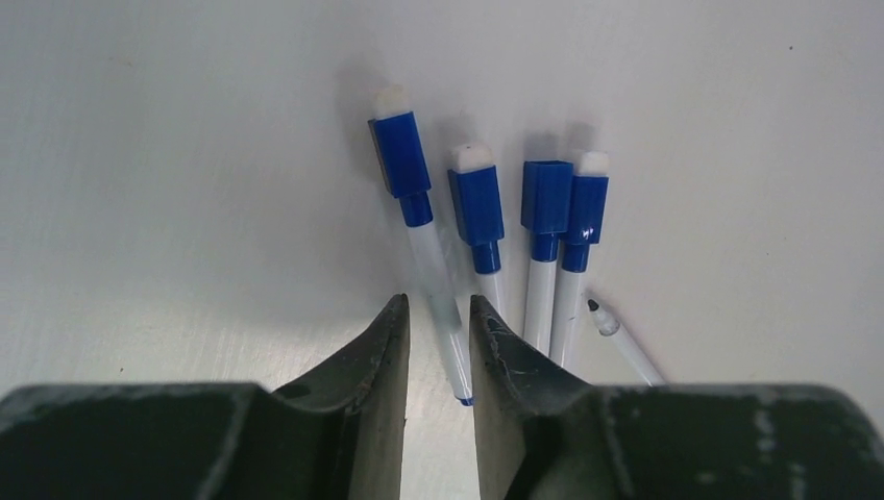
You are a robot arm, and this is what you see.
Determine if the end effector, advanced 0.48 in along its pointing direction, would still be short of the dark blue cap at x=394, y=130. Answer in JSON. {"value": true}
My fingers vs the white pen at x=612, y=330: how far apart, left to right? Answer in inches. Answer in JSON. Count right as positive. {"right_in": 3}
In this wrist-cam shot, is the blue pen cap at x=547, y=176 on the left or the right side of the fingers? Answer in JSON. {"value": "right"}
